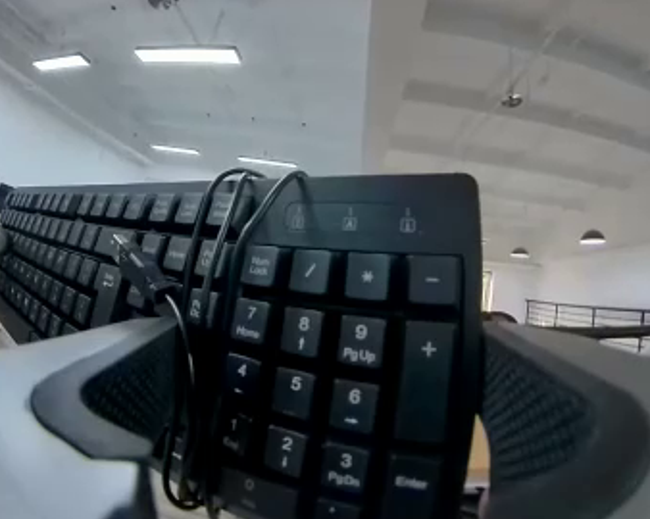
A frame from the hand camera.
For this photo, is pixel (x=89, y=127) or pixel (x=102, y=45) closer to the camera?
Closer: pixel (x=102, y=45)
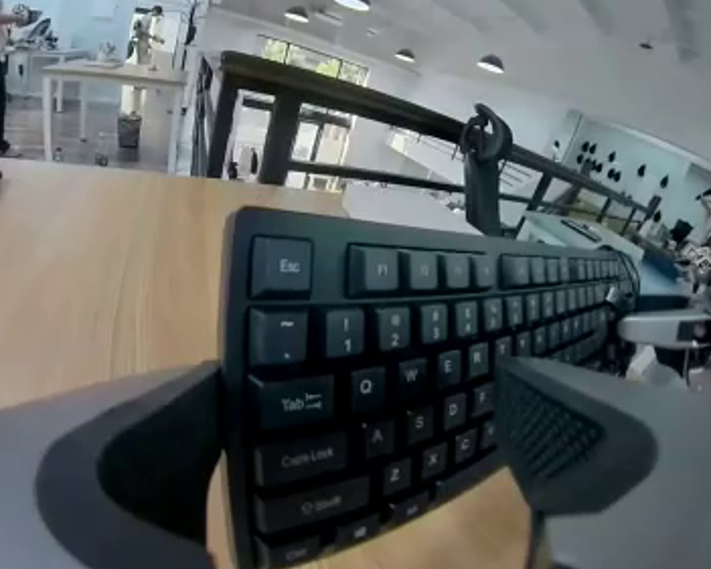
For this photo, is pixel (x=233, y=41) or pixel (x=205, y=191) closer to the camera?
Closer: pixel (x=205, y=191)
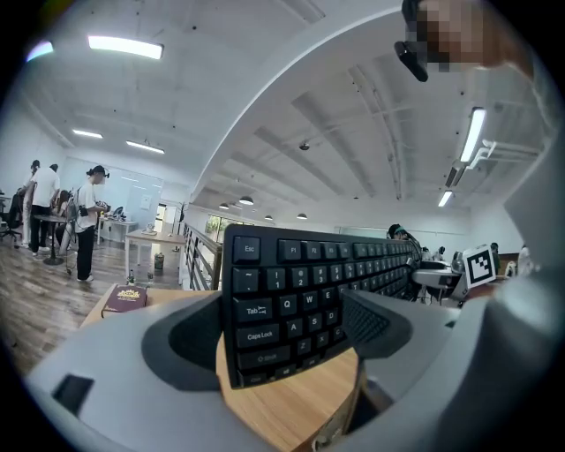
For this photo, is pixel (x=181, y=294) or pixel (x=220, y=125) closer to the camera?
Closer: pixel (x=181, y=294)
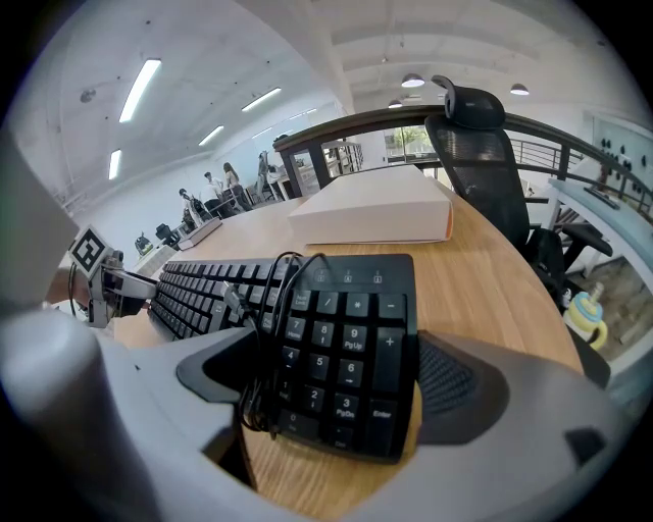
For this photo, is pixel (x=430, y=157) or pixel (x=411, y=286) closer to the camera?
Closer: pixel (x=411, y=286)
